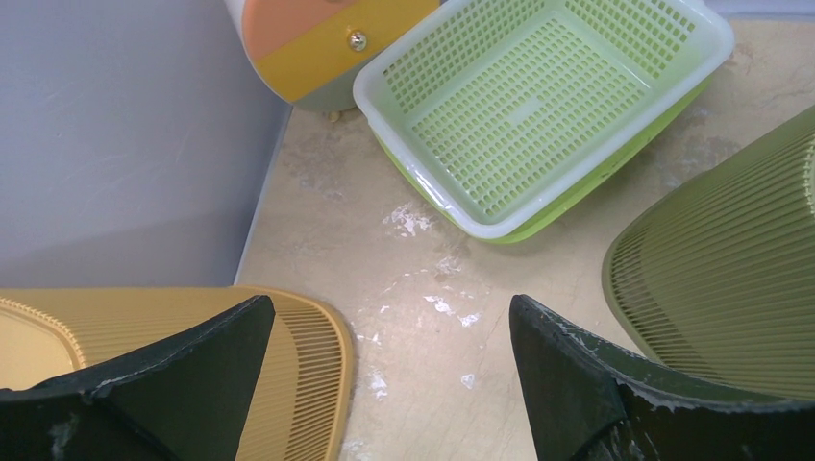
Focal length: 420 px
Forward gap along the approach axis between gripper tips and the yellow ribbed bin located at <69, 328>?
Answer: 4.1 cm
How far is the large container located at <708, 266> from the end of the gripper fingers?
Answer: 26.6 cm
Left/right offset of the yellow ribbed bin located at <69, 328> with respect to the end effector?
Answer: left 19.9 cm
